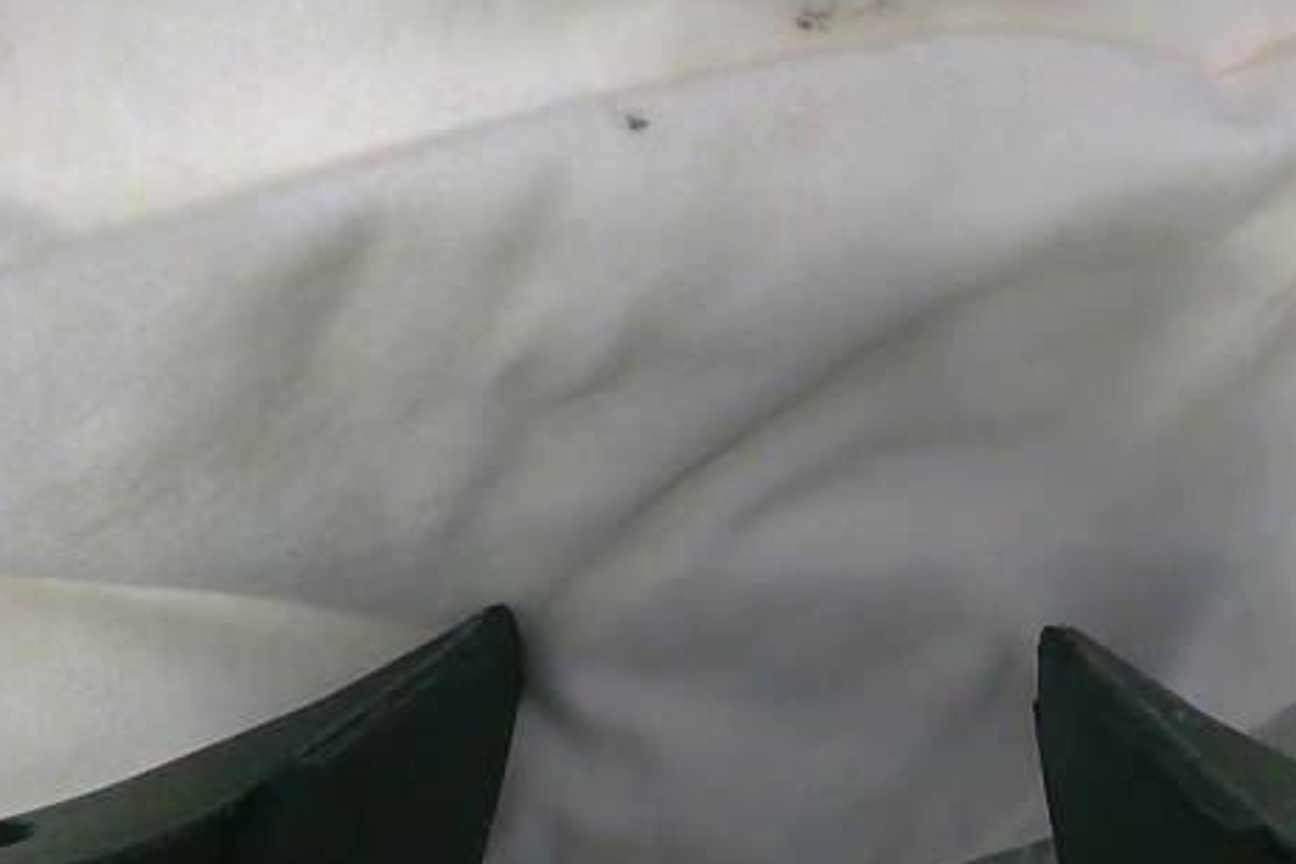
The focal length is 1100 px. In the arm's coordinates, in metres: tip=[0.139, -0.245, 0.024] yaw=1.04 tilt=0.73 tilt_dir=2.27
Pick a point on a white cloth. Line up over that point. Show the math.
White cloth: pixel (809, 270)
Where the gripper would land: (763, 637)
Error right in the picture: about 0.004 m
Error up in the picture: about 0.050 m
Picture right, in the arm's axes = (cos(yaw), sin(yaw)) = (cos(1.04), sin(1.04)) = (0.506, 0.862)
Picture up, in the arm's axes = (-sin(yaw), cos(yaw)) = (-0.862, 0.506)
Move = error right * picture right + error up * picture up = 0.004 * (0.506, 0.862) + 0.050 * (-0.862, 0.506) = (-0.041, 0.029) m
Goal = tip + move = (0.139, -0.245) + (-0.041, 0.029) = (0.098, -0.216) m
Distance to move = sqrt((-0.041)^2 + 0.029^2) = 0.050 m
Lined up before the move (within 0.02 m)? 0.050 >= 0.02, so no
